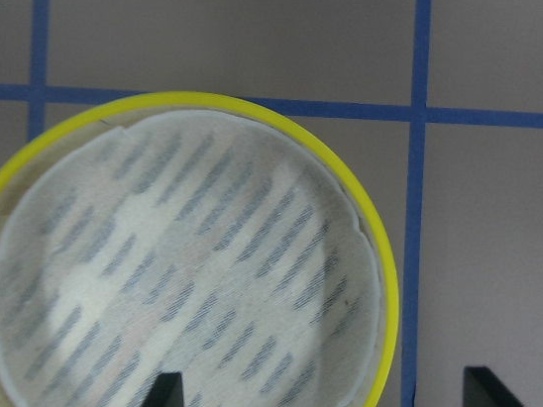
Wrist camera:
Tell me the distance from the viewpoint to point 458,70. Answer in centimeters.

28.5 cm

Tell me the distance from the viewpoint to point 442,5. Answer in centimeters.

28.5 cm

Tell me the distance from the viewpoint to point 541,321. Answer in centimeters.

28.6 cm

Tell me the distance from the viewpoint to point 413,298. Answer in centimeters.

28.6 cm

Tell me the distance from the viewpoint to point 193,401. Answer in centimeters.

26.4 cm

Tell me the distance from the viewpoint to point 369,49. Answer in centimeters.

28.5 cm

